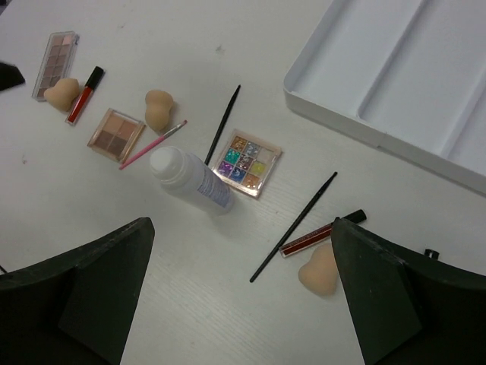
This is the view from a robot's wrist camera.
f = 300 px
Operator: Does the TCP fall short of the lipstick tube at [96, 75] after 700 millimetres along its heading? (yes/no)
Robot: no
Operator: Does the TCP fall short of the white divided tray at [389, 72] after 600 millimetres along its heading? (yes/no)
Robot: no
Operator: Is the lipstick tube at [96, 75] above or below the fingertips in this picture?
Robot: above
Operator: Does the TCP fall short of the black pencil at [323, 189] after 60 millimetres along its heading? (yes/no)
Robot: yes
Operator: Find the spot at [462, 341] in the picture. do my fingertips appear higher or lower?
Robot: higher
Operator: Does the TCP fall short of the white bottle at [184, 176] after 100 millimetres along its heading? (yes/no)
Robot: no
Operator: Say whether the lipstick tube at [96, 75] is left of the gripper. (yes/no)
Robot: yes
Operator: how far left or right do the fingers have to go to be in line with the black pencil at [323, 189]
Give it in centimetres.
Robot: right by 9.6 centimetres
